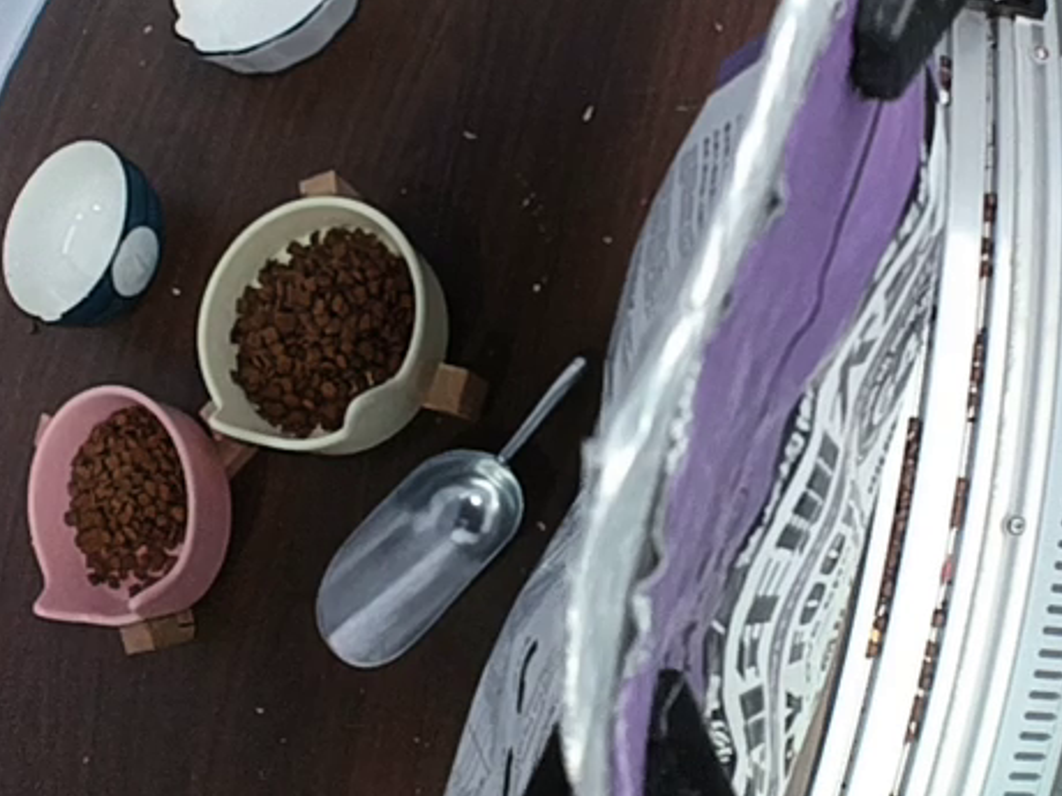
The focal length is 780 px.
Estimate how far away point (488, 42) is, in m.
0.446
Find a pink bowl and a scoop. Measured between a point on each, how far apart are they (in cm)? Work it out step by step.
Pink bowl: pixel (70, 598), depth ≈ 32.4 cm
Scoop: pixel (449, 517), depth ≈ 34.9 cm
Gap across the image ≈ 22.2 cm
Depth gap = 34.9 - 32.4 = 2.5 cm
Distance = √(gap across the image² + depth gap²) = √(22.2² + 2.5²) = 22.3 cm
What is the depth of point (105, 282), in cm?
36.5
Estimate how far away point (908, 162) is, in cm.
12.7
